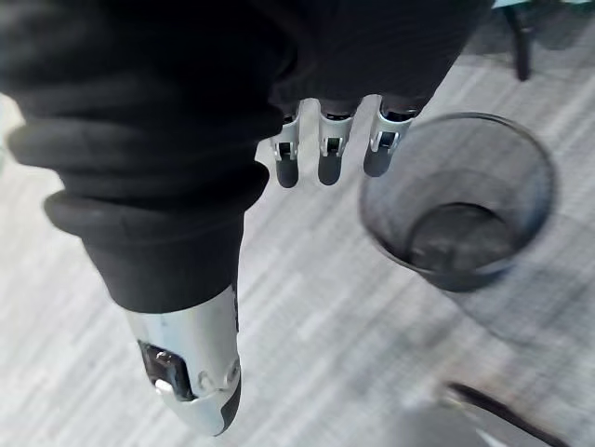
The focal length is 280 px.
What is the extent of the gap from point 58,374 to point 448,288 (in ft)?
5.09

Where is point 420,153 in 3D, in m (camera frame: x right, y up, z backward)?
(0.211, 0.130, -0.455)

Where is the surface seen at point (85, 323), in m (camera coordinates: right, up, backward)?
(-0.883, -0.388, -1.215)

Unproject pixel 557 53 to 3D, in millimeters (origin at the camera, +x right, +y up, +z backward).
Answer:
(576, 388, -590)

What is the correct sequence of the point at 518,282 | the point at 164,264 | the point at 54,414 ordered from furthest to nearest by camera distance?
1. the point at 54,414
2. the point at 518,282
3. the point at 164,264

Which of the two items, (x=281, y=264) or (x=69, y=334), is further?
(x=69, y=334)

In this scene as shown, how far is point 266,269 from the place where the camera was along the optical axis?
807mm

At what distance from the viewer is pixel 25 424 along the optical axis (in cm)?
122.5

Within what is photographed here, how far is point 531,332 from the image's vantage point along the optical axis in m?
0.47

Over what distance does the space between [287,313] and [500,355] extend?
44.4cm

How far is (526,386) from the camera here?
0.46 metres

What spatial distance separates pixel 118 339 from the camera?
105.7cm

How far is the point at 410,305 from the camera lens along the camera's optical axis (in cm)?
58.5

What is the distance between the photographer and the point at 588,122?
1.713ft

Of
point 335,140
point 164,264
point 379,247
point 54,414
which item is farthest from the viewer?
point 54,414

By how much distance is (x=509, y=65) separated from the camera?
25.04 inches

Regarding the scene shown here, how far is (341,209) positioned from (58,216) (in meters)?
0.72

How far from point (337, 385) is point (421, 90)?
0.66 m

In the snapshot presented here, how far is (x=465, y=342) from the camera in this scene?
1.698ft

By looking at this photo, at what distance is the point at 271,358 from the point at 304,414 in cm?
14.8

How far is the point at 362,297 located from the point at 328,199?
11.02 inches

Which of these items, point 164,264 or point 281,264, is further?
point 281,264

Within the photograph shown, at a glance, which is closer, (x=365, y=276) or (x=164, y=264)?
(x=164, y=264)
